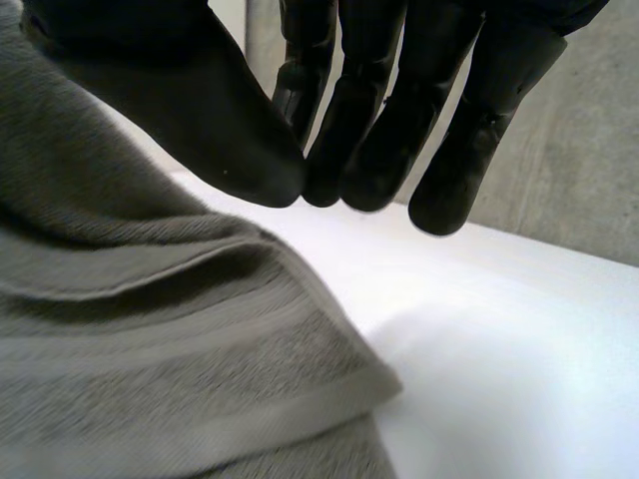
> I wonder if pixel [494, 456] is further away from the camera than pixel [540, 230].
Nope.
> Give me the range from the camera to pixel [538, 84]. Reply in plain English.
Its depth is about 47.2 centimetres.
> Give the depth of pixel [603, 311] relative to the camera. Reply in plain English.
It's about 34.7 centimetres away.
